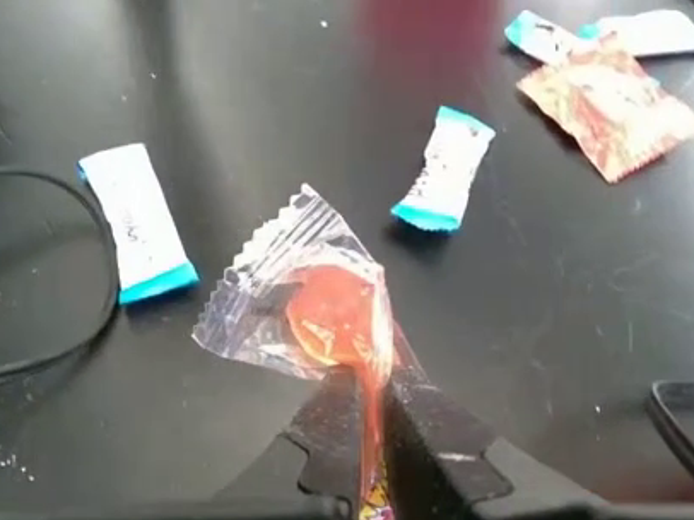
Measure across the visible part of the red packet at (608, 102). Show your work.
True span ≈ 8.0 cm
Opposite edges: (567, 59), (659, 156)
Span in the image = √((659 - 567)² + (156 - 59)²) = 134 px
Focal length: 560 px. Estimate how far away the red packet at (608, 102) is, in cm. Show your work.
Depth = focal length · true span / span in the image = 560 · 8.0 / 134 = 33.4 cm
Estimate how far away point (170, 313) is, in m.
0.241
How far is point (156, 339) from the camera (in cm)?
23.5
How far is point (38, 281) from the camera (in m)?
0.241
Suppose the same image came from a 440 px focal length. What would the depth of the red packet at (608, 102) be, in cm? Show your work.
Depth = focal length · true span / span in the image = 440 · 8.0 / 134 = 26.3 cm
